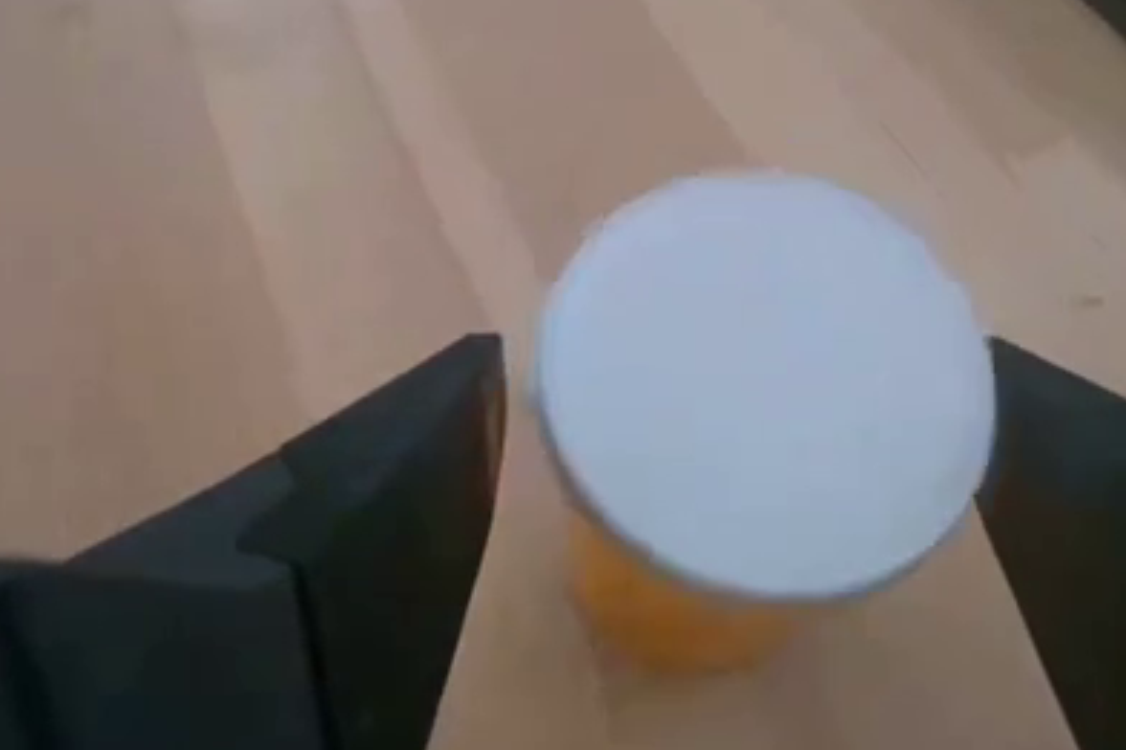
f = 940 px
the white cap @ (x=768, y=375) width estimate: 1.9 in
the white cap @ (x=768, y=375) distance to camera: 3.9 in
